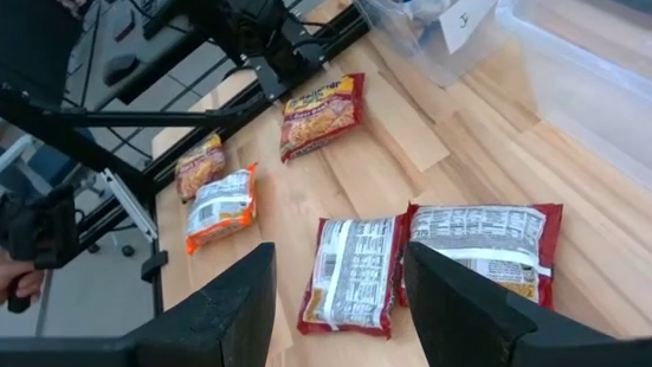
Does the point at 73,152 appear closer to the camera than the point at 599,55 in this picture? No
Measure the straight-line distance from the point at 599,55 to the point at 286,304. 46.5cm
Camera distance of the point at 492,285? 7.9cm
The point at 457,277 or the point at 286,304: which one is farther away from the camera? The point at 286,304
I want to know how far the point at 469,195 is from the camera. 43.5cm
I'd like the distance from the camera to the point at 369,11. 56.3cm
what's the real distance the point at 492,285 to the point at 73,152 71.7cm
